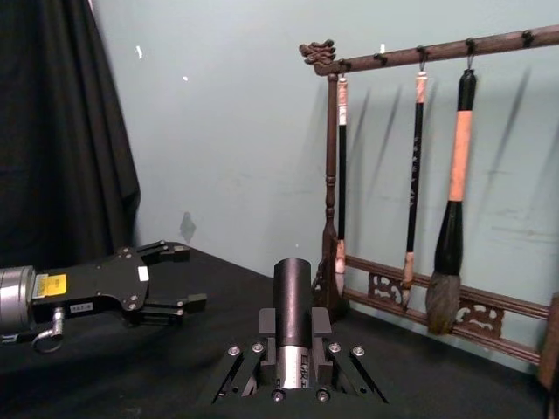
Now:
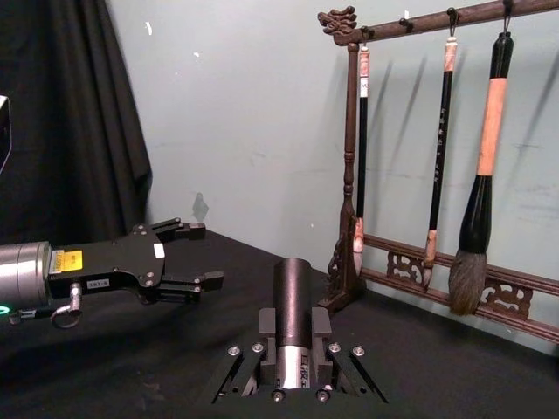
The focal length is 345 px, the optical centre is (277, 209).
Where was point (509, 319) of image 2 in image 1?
[483, 338]
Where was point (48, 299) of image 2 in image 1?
[30, 324]
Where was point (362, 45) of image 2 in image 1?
[340, 76]
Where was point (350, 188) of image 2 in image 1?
[332, 210]
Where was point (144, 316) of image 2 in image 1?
[128, 338]
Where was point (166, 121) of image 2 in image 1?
[154, 142]
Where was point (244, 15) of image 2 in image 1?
[230, 43]
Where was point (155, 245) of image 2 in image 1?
[140, 268]
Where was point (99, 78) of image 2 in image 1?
[88, 100]
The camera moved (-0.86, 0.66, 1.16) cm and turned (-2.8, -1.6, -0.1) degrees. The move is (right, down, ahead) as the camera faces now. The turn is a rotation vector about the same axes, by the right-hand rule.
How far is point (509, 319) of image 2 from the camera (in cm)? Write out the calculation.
In image 1: (483, 338)
Lens distortion: small
With the camera's turn undone = (483, 338) rotated by (2.8, 1.6, 0.1) degrees = (492, 321)
Shift in x = 492 - 509 = -17 px
Pixels from centre = 492 - 277 = 215 px
Depth = (focal length × move right - pixels from centre × move ahead) / shift = (345 × (-0.86) - 215 × 1.16) / (-17) = (-296.7 - 249.4) / (-17) = -546.1 / (-17) = 32.1 cm
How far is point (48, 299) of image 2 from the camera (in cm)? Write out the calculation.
In image 1: (30, 324)
Lens distortion: small
With the camera's turn undone = (30, 324) rotated by (2.8, 1.6, 0.1) degrees = (48, 303)
Shift in y = 303 - 299 = 4 px, too small to triangulate
Estimated depth ≈ 29.1 cm
